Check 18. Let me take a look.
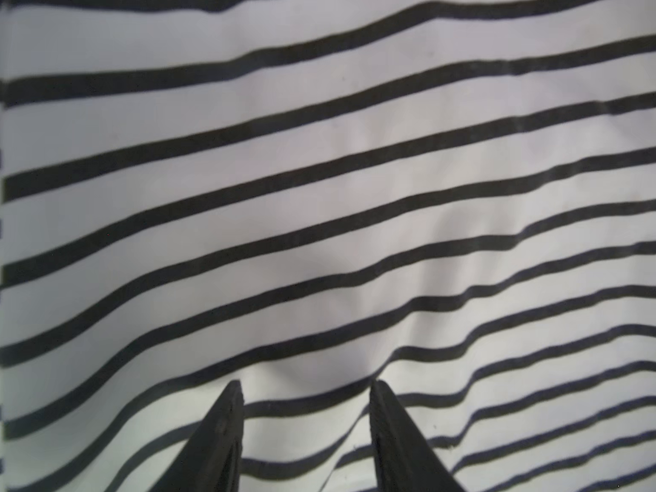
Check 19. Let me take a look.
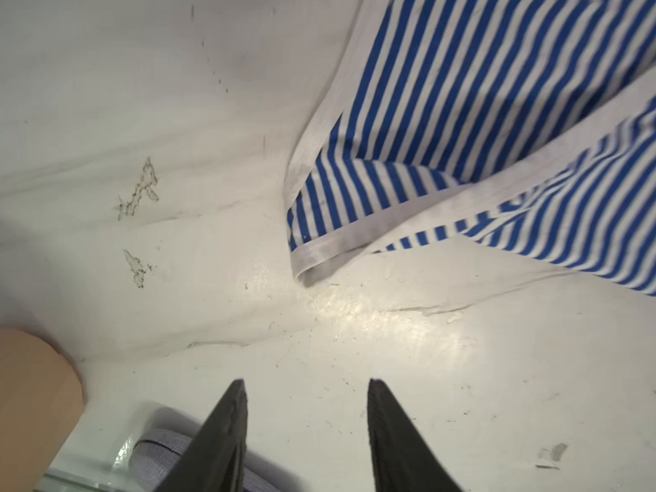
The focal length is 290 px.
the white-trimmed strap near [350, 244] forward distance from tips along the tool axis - 10 centimetres
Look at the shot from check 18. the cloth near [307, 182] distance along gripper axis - 3 centimetres
